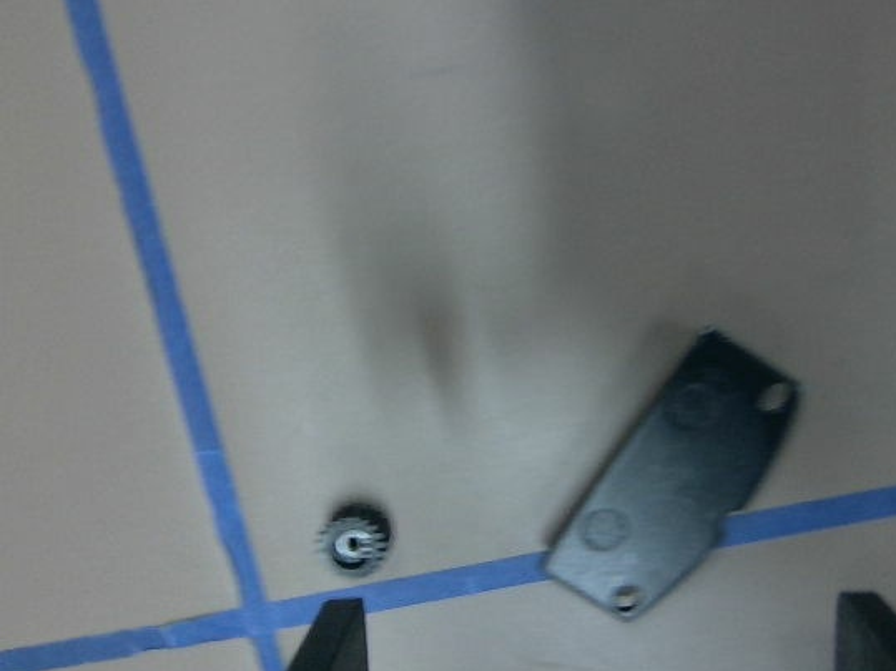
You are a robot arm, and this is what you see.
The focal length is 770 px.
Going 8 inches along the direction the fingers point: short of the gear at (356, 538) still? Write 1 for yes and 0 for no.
0
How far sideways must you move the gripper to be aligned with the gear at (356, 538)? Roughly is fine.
Left 7 centimetres.
